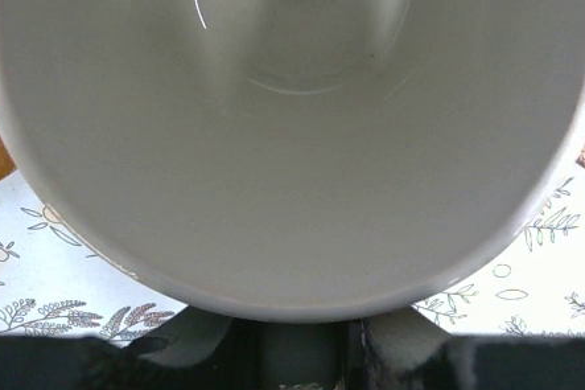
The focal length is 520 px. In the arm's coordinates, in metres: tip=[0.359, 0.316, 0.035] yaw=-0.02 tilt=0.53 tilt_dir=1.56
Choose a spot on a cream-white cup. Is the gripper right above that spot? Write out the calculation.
Cream-white cup: pixel (287, 61)
Spot straight below the gripper: (302, 250)
Offset right in the picture ≈ -0.004 m
Offset up in the picture ≈ 0.051 m
Picture right, in the arm's axes = (cos(yaw), sin(yaw)) = (cos(-0.02), sin(-0.02)) = (1.000, -0.020)
Picture up, in the arm's axes = (-sin(yaw), cos(yaw)) = (0.020, 1.000)
Move = offset right * picture right + offset up * picture up = -0.004 * (1.000, -0.020) + 0.051 * (0.020, 1.000) = (-0.003, 0.051) m
Target = tip + move = (0.359, 0.316) + (-0.003, 0.051) = (0.356, 0.367) m
Length of the move = sqrt((-0.003)^2 + 0.051^2) = 0.051 m
Lined up (within 0.02 m)? 0.051 >= 0.02, so no
